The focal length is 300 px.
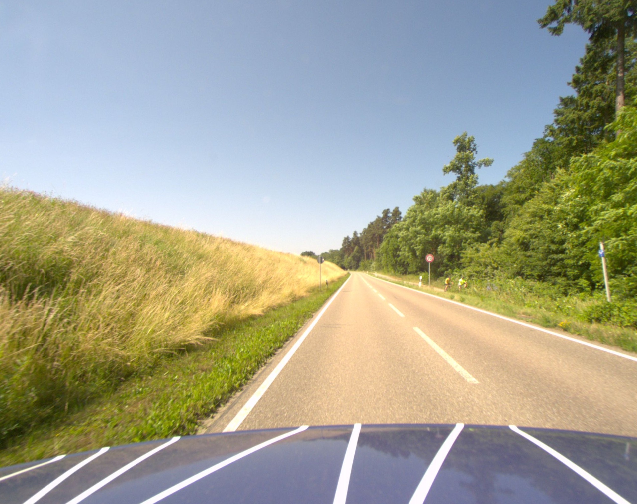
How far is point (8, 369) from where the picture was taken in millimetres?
4008

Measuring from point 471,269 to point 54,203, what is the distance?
104 ft

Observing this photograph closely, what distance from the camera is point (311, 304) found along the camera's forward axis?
1344cm

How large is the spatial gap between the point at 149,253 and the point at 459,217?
33.4 metres

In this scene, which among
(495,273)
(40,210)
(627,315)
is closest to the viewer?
(627,315)

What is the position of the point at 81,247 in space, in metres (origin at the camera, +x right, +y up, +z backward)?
(-5.55, 0.06, -8.12)

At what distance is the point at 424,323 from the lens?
28.4 ft

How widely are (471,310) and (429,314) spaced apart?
6.06 feet

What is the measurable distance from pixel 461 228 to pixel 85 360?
1621 inches

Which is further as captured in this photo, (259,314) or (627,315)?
(259,314)

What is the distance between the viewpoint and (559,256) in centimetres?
1868

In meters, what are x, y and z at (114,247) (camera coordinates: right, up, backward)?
(-6.49, 0.11, -10.87)

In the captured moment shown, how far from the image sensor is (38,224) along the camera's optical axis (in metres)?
8.66

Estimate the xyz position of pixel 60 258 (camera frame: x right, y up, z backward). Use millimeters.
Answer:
(-5866, -202, -7907)

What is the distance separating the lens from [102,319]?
6.08m

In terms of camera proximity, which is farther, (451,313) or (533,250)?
(533,250)

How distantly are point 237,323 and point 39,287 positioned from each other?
181 inches

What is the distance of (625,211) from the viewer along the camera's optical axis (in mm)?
8262

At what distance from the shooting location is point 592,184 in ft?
31.2

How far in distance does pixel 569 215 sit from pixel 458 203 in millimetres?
22161

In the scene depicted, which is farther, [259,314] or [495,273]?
[495,273]

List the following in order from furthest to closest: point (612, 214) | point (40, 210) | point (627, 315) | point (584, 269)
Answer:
point (584, 269)
point (40, 210)
point (612, 214)
point (627, 315)

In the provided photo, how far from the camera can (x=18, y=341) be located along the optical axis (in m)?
4.14
